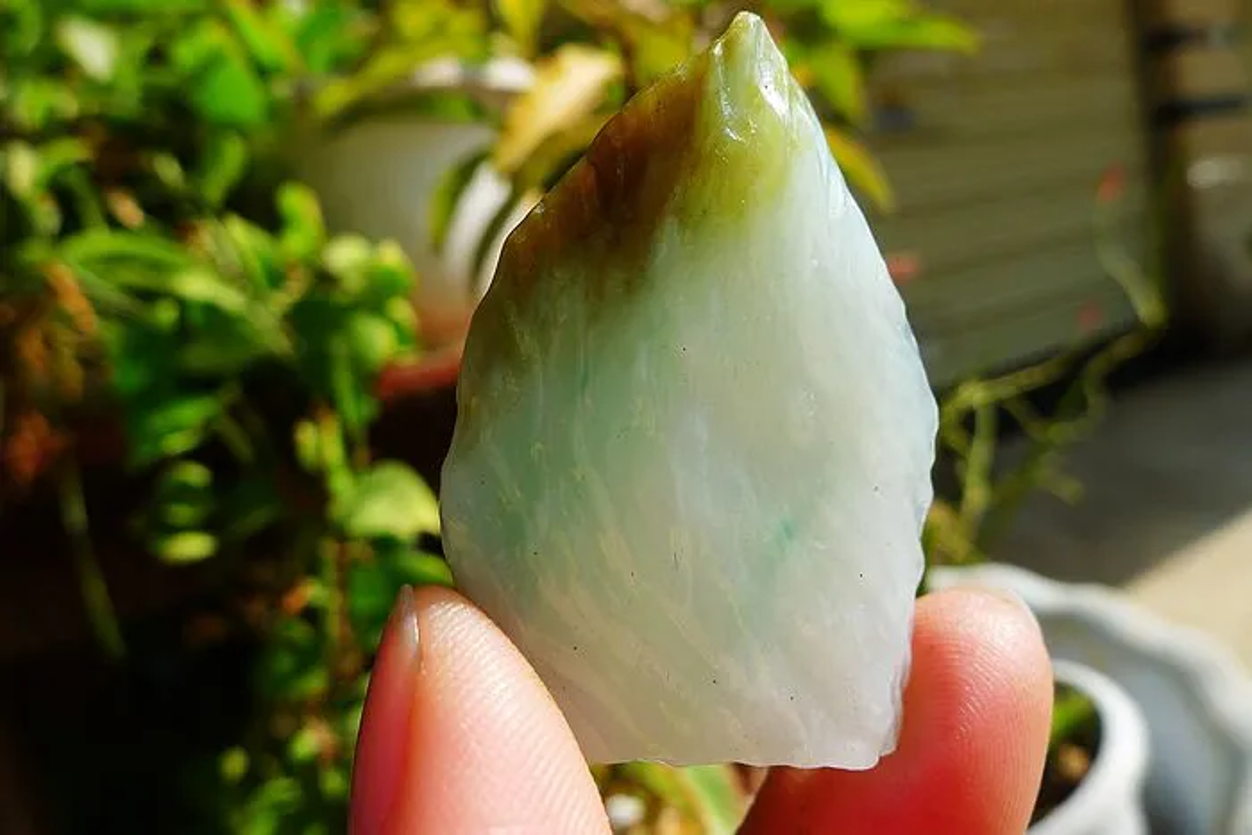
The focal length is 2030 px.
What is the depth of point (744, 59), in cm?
60.4
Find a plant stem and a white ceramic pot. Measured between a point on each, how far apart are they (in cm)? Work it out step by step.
Plant stem: pixel (88, 564), depth ≈ 89.4 cm
White ceramic pot: pixel (405, 186), depth ≈ 96.9 cm
Gap in the image plane ≈ 21.8 cm
Depth gap = 96.9 - 89.4 = 7.5 cm
Total distance = √(gap in the image plane² + depth gap²) = √(21.8² + 7.5²) = 23.1 cm
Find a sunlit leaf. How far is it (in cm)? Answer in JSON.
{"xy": [555, 101], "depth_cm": 86.2}
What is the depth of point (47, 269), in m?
0.857
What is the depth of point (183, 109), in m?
0.920
